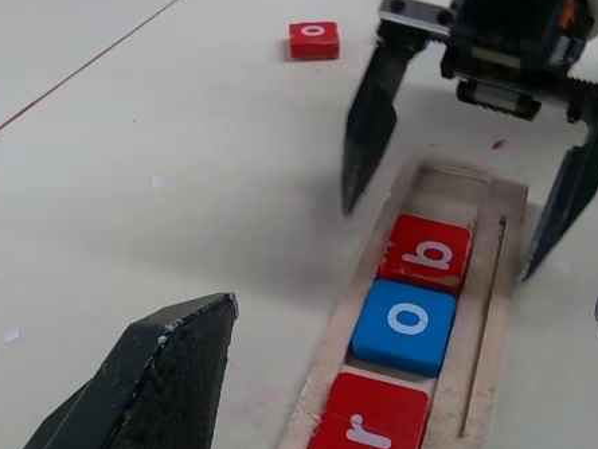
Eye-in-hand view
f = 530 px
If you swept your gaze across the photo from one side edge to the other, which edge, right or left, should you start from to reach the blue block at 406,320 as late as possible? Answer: left
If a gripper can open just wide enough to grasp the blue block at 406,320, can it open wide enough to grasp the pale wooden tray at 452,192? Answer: no
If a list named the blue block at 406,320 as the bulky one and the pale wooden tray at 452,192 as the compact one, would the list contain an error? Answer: yes
